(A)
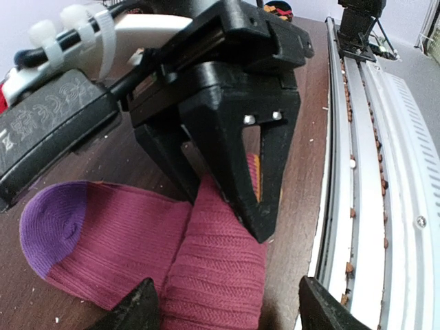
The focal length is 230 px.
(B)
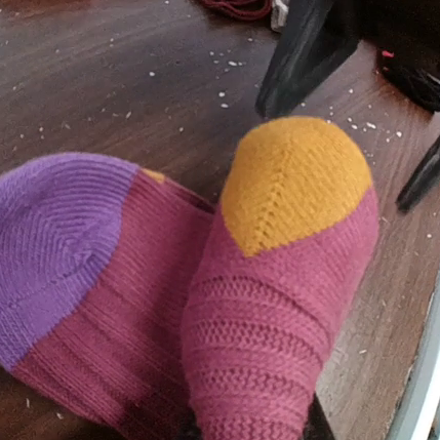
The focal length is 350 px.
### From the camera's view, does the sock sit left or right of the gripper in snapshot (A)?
Left.

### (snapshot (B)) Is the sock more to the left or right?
Right.

